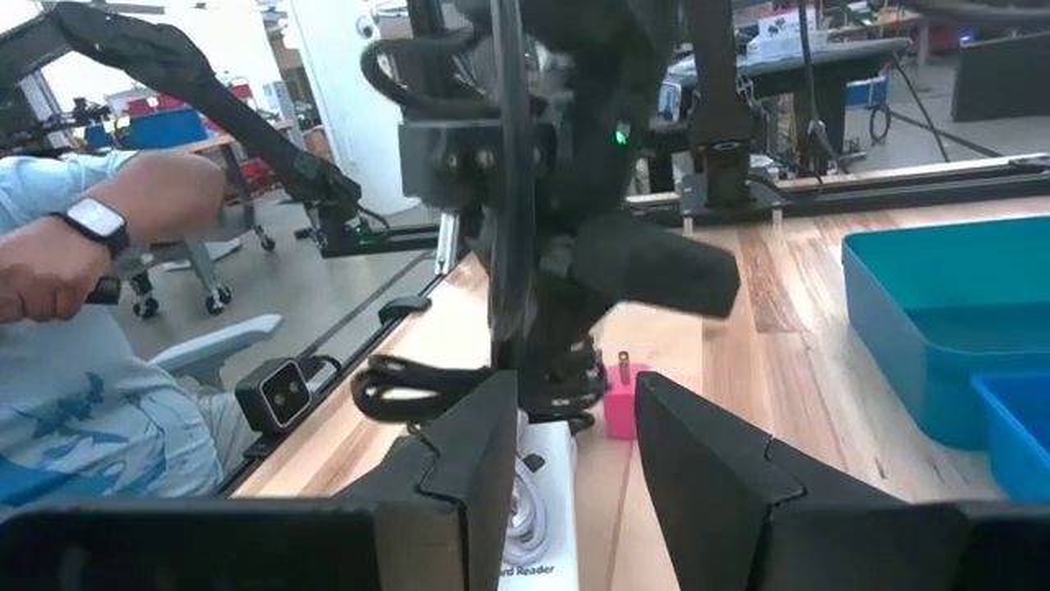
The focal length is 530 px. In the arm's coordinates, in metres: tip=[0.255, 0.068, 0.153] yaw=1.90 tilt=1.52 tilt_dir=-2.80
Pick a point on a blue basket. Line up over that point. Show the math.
Blue basket: pixel (945, 281)
Where the gripper would land: below the image
Gap right in the image ≈ 0.305 m
Gap up in the image ≈ 0.299 m
Image right, in the arm's axes = (cos(yaw), sin(yaw)) = (cos(1.90), sin(1.90)) = (-0.323, 0.946)
Image up, in the arm's axes = (-sin(yaw), cos(yaw)) = (-0.946, -0.323)
Move = gap right × image right + gap up × image up = 0.305 × (-0.323, 0.946) + 0.299 × (-0.946, -0.323) = (-0.381, 0.192) m
Target = tip + move = (0.255, 0.068) + (-0.381, 0.192) = (-0.126, 0.260) m
Distance to move = √((-0.381)² + 0.192²) = 0.427 m
Lined up already (within 0.02 m)? 0.427 ≥ 0.02, so no
